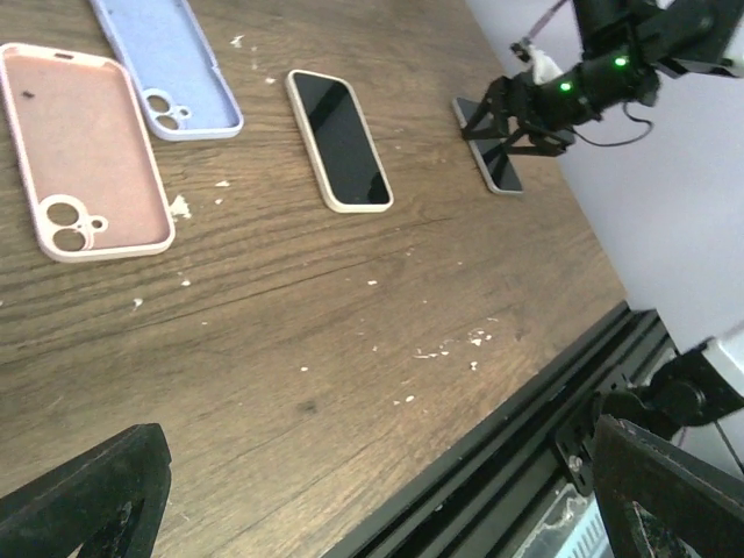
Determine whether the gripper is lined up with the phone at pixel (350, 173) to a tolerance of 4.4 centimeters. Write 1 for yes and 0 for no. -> 1
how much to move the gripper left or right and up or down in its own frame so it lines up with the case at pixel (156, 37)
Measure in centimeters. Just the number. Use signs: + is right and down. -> (-17.9, -9.8)
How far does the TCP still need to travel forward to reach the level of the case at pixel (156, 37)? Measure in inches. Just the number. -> 13.4
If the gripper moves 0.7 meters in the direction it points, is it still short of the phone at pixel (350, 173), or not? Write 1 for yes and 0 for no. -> 0
